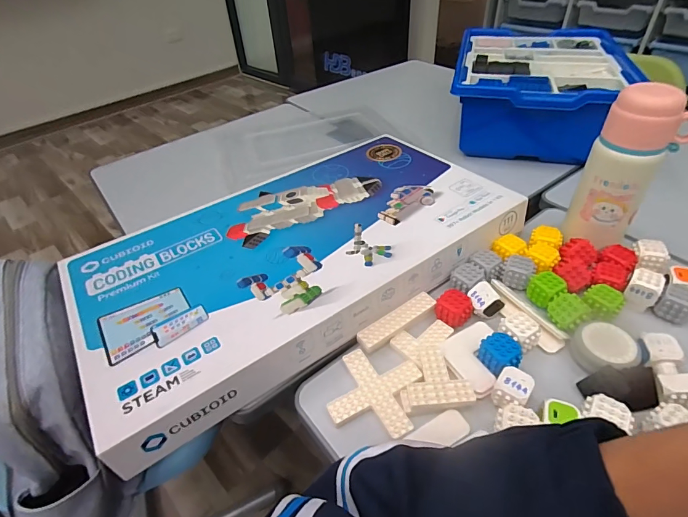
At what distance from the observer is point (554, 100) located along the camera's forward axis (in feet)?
2.05

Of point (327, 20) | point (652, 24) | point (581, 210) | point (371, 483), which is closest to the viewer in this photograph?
point (371, 483)

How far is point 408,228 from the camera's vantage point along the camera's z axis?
50.5 cm

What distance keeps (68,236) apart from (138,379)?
169.3 cm

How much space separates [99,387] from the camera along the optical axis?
1.188 ft

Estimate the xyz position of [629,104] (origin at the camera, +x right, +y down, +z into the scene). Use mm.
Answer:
(305, -164, 418)

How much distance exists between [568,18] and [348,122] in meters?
1.66

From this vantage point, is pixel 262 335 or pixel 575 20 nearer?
pixel 262 335

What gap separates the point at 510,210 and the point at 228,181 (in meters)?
0.49

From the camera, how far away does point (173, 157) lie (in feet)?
2.67

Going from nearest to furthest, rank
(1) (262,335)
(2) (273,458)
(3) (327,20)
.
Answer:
(1) (262,335), (2) (273,458), (3) (327,20)

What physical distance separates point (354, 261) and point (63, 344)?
337 millimetres

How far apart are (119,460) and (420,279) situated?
343mm

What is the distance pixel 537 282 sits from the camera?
460 millimetres

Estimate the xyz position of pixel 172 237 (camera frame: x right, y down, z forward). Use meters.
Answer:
(-0.231, -0.029, 0.528)

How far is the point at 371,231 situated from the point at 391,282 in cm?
9.2

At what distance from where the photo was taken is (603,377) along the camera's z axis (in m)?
0.38

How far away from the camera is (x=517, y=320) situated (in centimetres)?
42.1

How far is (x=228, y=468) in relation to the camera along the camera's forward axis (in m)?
0.92

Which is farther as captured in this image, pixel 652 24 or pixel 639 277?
pixel 652 24

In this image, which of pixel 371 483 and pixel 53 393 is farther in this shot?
pixel 53 393

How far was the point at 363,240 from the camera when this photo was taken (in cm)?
49.5

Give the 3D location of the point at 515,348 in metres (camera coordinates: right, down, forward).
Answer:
(0.175, 0.091, 0.398)
